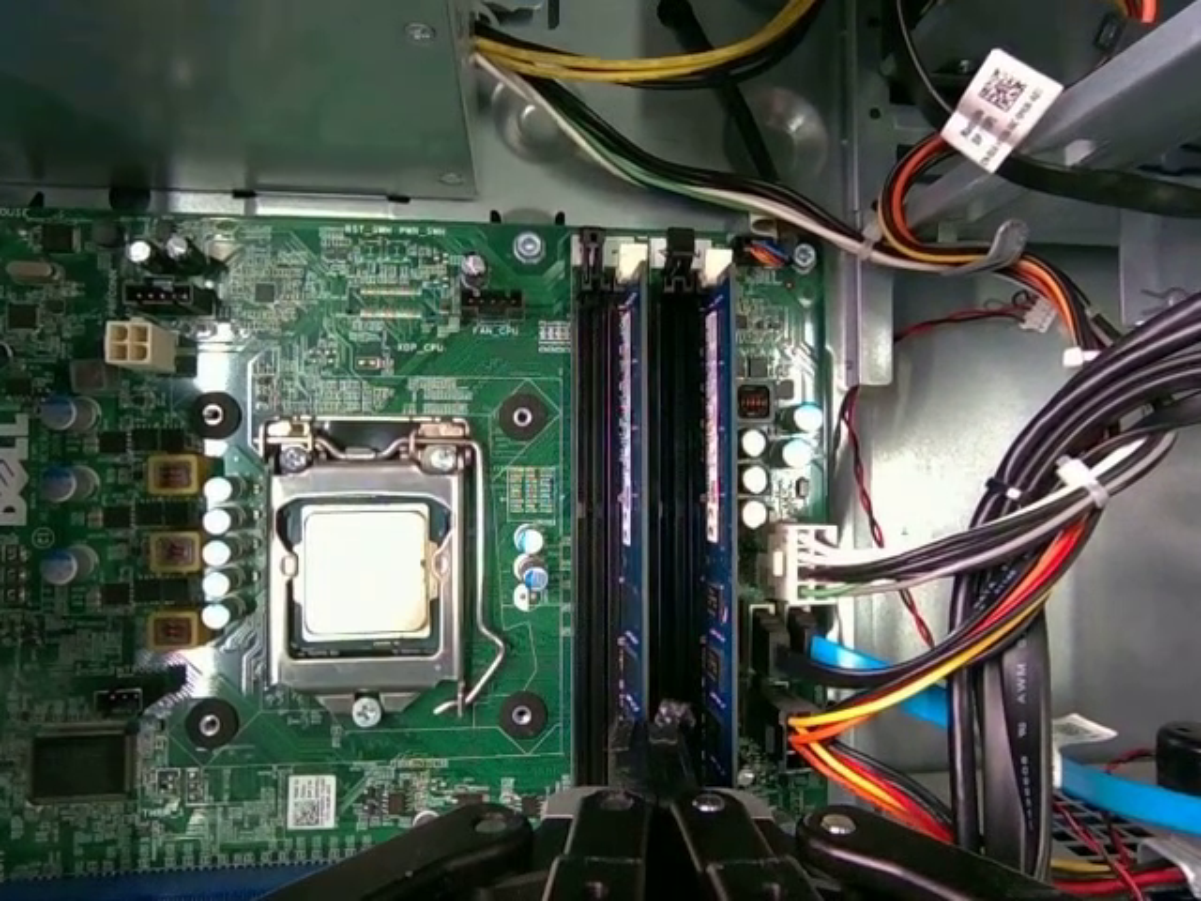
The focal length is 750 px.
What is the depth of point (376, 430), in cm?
18.3
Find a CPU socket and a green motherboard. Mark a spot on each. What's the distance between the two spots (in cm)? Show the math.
CPU socket: at (372, 502), depth ~ 18.0 cm
Green motherboard: at (201, 366), depth ~ 18.1 cm
Offset in the image plane ~ 5.4 cm
Depth offset = 18.1 - 18.0 = 0.1 cm
Distance = sqrt(offset in the image plane**2 + depth offset**2) = sqrt(5.4**2 + 0.1**2) = 5.4 cm
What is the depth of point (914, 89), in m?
0.144
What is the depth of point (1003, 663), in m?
0.149
